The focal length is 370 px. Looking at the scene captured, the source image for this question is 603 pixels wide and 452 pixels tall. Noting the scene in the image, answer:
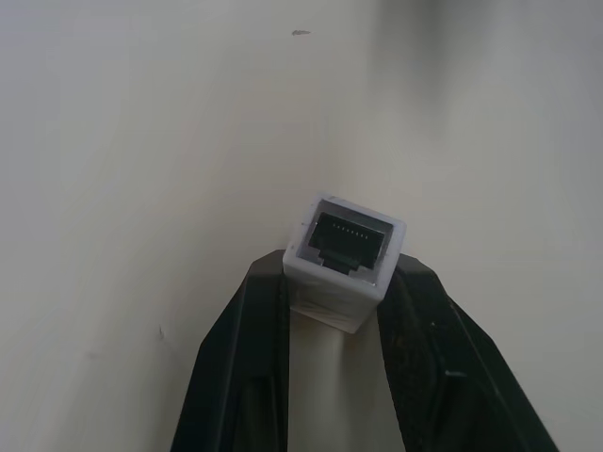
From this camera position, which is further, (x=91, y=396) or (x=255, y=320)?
(x=91, y=396)

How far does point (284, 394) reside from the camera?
0.066 m

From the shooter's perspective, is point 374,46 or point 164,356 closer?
point 164,356

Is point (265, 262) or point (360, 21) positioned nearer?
point (265, 262)

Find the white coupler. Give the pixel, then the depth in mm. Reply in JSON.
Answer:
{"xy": [344, 255], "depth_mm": 77}

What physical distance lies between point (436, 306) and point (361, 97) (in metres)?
0.091

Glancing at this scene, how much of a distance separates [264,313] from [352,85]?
0.101 metres

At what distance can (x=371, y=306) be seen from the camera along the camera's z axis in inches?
3.14

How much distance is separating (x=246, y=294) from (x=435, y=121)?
9.8cm

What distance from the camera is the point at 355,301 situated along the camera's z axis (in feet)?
0.265

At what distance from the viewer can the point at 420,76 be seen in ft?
0.464

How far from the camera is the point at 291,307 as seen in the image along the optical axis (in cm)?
9.5

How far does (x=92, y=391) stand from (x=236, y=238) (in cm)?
5.5

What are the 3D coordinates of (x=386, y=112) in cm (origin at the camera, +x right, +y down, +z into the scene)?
(3.1, -4.1, 13.3)

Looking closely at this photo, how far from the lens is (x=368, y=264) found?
0.077 m

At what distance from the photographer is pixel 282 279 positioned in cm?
8.0

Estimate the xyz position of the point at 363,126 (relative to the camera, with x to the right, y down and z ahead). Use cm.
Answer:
(2.2, -3.5, 13.0)

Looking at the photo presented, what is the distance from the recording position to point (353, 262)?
7.6cm
